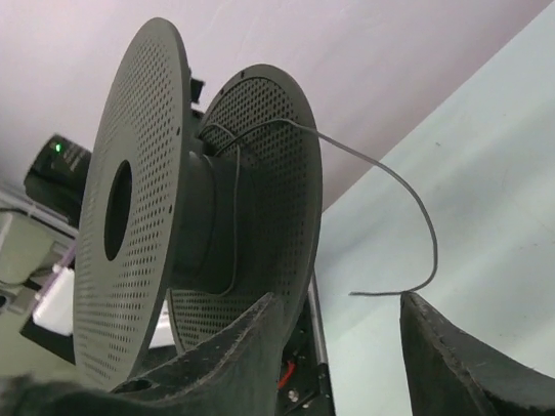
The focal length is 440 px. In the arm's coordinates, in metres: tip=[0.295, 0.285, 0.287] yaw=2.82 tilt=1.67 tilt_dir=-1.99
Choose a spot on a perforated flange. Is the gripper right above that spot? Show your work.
Perforated flange: at (127, 233)
Going straight down, the gripper lands: below the image
Error right in the image ≈ -0.092 m
Error up in the image ≈ 0.061 m
Image right, in the arm's axes = (cos(yaw), sin(yaw)) = (cos(2.82), sin(2.82)) = (-0.949, 0.316)
Image up, in the arm's axes = (-sin(yaw), cos(yaw)) = (-0.316, -0.949)
Move = error right × image right + error up × image up = -0.092 × (-0.949, 0.316) + 0.061 × (-0.316, -0.949) = (0.068, -0.087) m
Target = tip + move = (0.295, 0.285) + (0.068, -0.087) = (0.363, 0.198) m
Distance to move = √(0.068² + (-0.087)²) = 0.110 m
Lined up (within 0.02 m)? 0.110 ≥ 0.02, so no
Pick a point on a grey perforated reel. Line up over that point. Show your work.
Grey perforated reel: at (200, 227)
Going straight down, the gripper lands: below the image
Error right in the image ≈ -0.077 m
Error up in the image ≈ 0.076 m
Image right, in the arm's axes = (cos(yaw), sin(yaw)) = (cos(2.82), sin(2.82)) = (-0.949, 0.316)
Image up, in the arm's axes = (-sin(yaw), cos(yaw)) = (-0.316, -0.949)
Move = error right × image right + error up × image up = -0.077 × (-0.949, 0.316) + 0.076 × (-0.316, -0.949) = (0.049, -0.096) m
Target = tip + move = (0.295, 0.285) + (0.049, -0.096) = (0.344, 0.189) m
Distance to move = √(0.049² + (-0.096)²) = 0.108 m
Lined up to begin with (within 0.02 m)? 0.108 ≥ 0.02, so no
